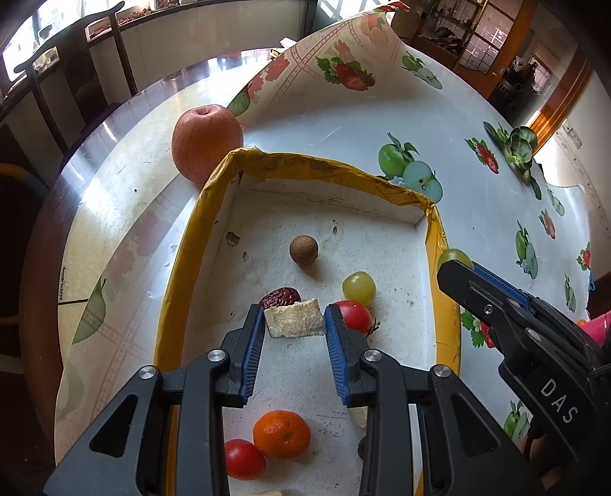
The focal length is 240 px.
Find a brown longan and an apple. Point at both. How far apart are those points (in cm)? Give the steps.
Brown longan: at (304, 249), depth ≈ 16.7 cm
Apple: at (206, 143), depth ≈ 16.9 cm
Difference in the image plane ≈ 11.7 cm
Depth difference = 16.9 - 16.7 = 0.2 cm
Total distance = sqrt(difference in the image plane^2 + depth difference^2) = sqrt(11.7^2 + 0.2^2) = 11.7 cm
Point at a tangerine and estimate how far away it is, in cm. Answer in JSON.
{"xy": [282, 434], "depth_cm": 10.5}
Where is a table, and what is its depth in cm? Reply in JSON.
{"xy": [477, 126], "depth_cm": 29.0}
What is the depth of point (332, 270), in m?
0.185
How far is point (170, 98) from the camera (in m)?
0.322
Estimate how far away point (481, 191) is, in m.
0.248
